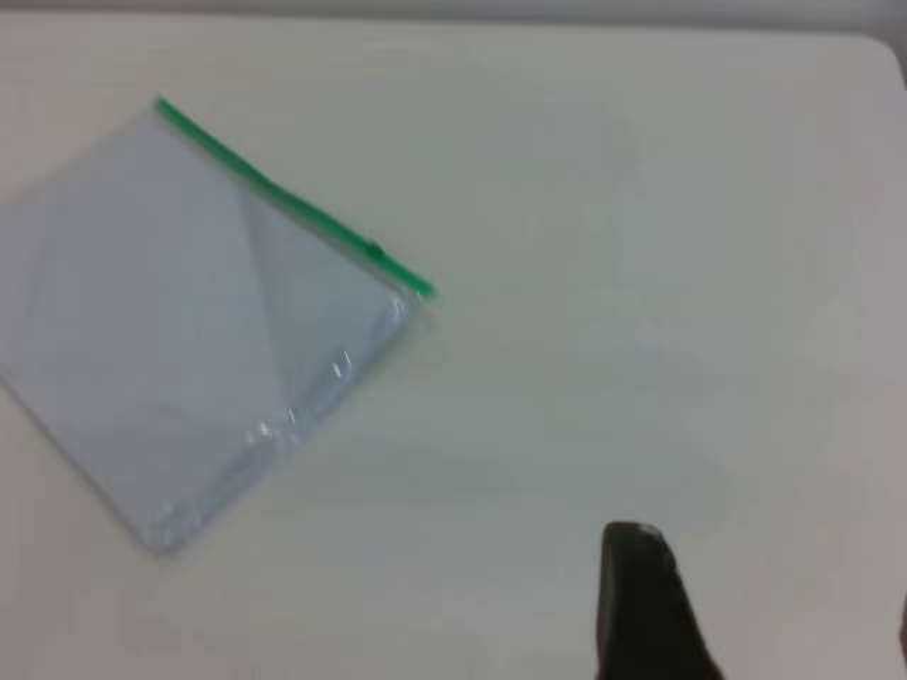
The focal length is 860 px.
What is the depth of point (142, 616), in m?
0.491
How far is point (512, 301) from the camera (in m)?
0.585
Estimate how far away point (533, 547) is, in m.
0.500
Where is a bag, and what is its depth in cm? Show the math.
Location: (199, 326)
Opposite edges: (40, 424), (295, 197)
Size in pixels = sqrt((295 - 40)**2 + (424 - 197)**2) = 341 px
True size ~ 23.1 cm
Depth = focal length * true size / size in pixels = 860 * 23.1 / 341 = 58.3 cm
